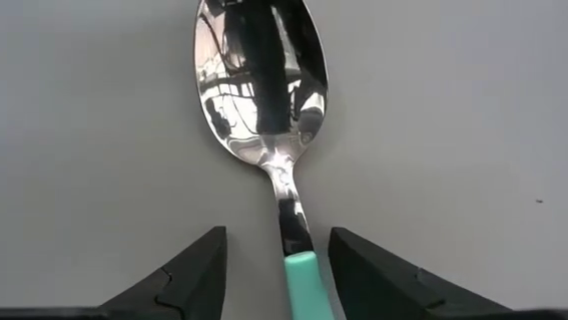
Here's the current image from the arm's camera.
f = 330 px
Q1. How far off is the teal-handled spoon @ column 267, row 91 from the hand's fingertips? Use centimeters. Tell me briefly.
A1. Measured from the fingertips, the teal-handled spoon @ column 267, row 91 is 4.9 cm away.

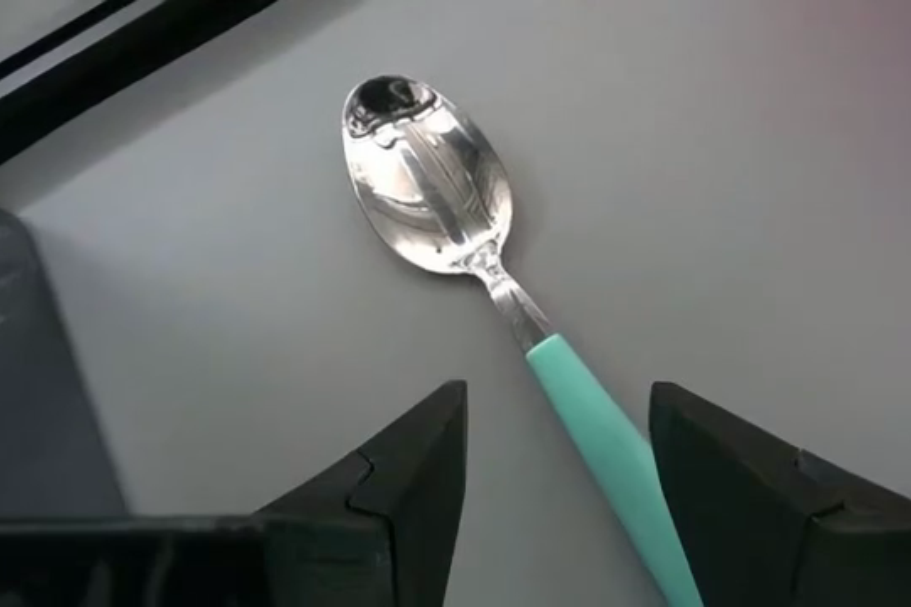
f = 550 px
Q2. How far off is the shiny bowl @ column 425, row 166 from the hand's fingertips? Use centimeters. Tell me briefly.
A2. Measured from the fingertips, the shiny bowl @ column 425, row 166 is 7.2 cm away.

